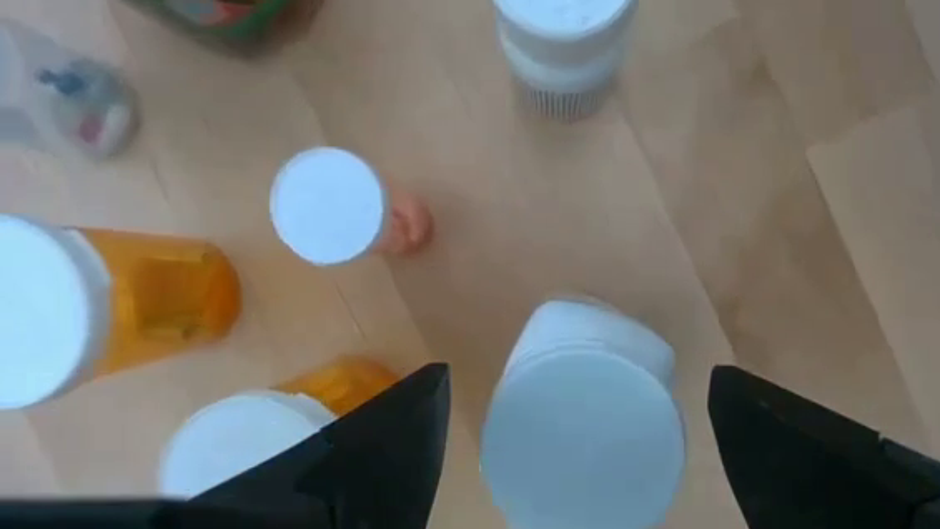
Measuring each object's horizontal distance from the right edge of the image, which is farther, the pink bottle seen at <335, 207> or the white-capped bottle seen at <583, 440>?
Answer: the pink bottle
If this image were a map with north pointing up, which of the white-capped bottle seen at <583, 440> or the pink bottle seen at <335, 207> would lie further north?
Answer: the pink bottle
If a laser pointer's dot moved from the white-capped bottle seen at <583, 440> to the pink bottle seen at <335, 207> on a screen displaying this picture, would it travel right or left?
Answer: left
